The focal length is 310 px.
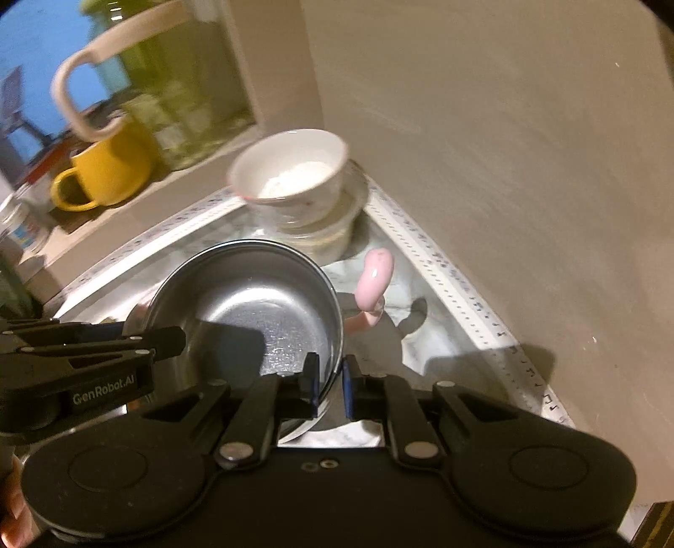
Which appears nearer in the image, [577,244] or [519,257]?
[577,244]

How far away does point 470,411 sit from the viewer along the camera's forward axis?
6.9 cm

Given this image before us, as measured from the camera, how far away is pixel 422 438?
6.1cm

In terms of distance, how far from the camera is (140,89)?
22.8 centimetres

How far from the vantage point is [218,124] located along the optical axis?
0.306 m

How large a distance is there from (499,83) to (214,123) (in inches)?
11.68

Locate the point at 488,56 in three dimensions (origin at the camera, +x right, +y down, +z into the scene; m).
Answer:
(0.076, -0.111, 0.106)

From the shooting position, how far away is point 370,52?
0.189 meters

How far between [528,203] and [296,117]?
0.924 feet

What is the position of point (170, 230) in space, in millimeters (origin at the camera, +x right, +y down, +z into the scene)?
(-201, -70, 352)

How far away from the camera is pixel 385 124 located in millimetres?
235

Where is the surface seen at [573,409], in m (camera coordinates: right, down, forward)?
(0.168, 0.086, 0.156)

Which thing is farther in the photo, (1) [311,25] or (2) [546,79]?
(1) [311,25]

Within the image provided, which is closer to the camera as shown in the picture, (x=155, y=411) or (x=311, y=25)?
(x=155, y=411)

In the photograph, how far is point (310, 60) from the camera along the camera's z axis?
10.92 inches

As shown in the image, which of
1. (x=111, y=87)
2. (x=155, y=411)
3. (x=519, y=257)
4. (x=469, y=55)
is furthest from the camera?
(x=111, y=87)

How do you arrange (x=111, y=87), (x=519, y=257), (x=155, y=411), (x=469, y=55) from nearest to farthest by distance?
(x=155, y=411) → (x=469, y=55) → (x=519, y=257) → (x=111, y=87)

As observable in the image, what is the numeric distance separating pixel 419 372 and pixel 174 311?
0.701 ft

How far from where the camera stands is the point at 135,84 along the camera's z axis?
0.729ft

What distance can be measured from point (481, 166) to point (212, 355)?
202 mm

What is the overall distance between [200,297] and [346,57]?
23.3cm

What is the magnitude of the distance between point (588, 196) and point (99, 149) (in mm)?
398

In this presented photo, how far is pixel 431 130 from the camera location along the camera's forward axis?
0.185 metres
